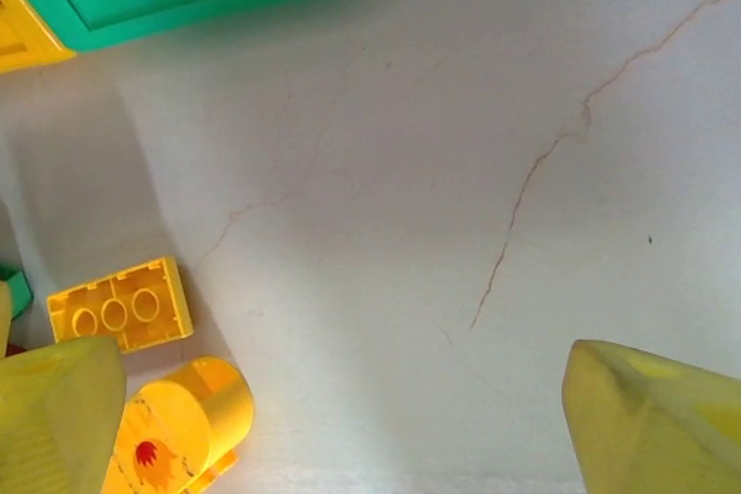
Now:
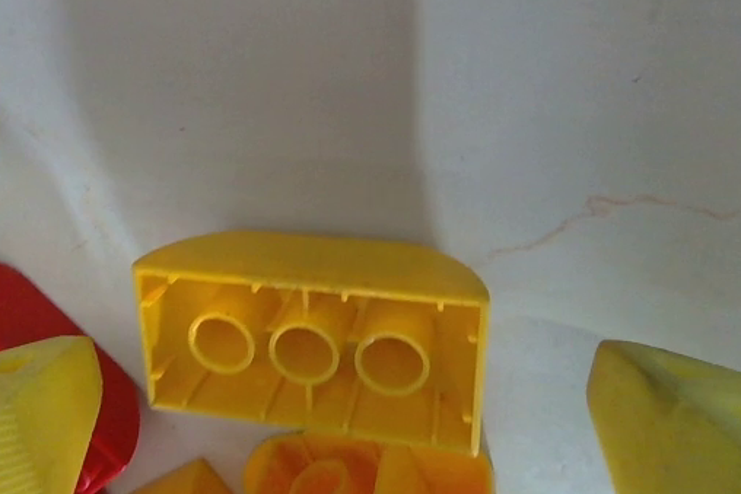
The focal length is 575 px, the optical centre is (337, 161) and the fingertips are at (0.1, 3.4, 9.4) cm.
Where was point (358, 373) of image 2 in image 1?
[133, 314]
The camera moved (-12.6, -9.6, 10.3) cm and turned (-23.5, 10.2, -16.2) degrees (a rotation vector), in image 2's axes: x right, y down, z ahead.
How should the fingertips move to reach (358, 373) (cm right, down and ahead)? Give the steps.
Match in image 1: (133, 314)
Lens distortion: small
Without the rotation = (133, 314) rotated by (23.5, -10.2, 16.2) degrees = (6, -5)
Disparity in y = -5 - 373 = -378 px
Pixels from centre = -5 - 161 = -166 px
Depth = (focal length · move down - pixels from centre · move ahead) / disparity = (575 · (-9.6) - (-166) · 10.3) / (-378) = (-5520 - (-1709.8)) / (-378) = -3810.2 / (-378) = 10.1 cm
Right of the camera = (x - centre x) · depth / focal length = (358 - 337) · 10.1 / 575 = 0.4 cm
Down from the camera = (y - centre y) · depth / focal length = (373 - 161) · 10.1 / 575 = 3.7 cm
From the fingertips = (right, down, depth) - fingertips = (0.4, 3.7, 10.1) - (0.1, 3.4, 9.4) = (0.3, 0.3, 0.7) cm
Would closing now pinch that exact spot? yes
